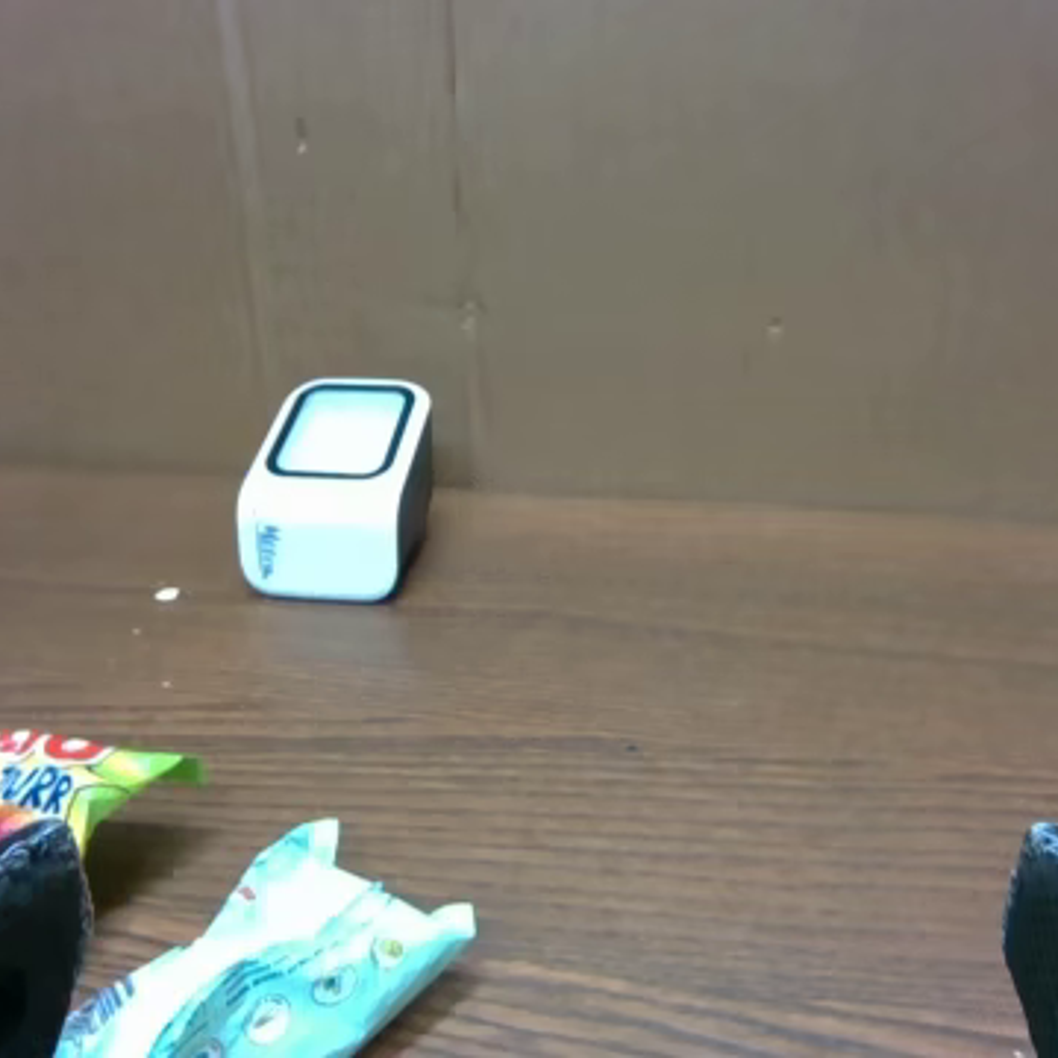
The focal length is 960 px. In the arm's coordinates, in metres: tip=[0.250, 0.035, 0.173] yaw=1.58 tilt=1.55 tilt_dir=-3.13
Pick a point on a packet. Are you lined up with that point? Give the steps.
Packet: at (318, 956)
Spot straight below the gripper: below the picture
Offset right in the picture ≈ -0.065 m
Offset up in the picture ≈ 0.112 m
Picture right, in the arm's axes = (cos(yaw), sin(yaw)) = (cos(1.58), sin(1.58)) = (-0.009, 1.000)
Picture up, in the arm's axes = (-sin(yaw), cos(yaw)) = (-1.000, -0.009)
Move = offset right · picture right + offset up · picture up = -0.065 · (-0.009, 1.000) + 0.112 · (-1.000, -0.009) = (-0.111, -0.066) m
Goal = tip + move = (0.250, 0.035) + (-0.111, -0.066) = (0.139, -0.031) m
Distance to move = √((-0.111)² + (-0.066)²) = 0.129 m
Lined up (within 0.02 m)? 0.129 ≥ 0.02, so no
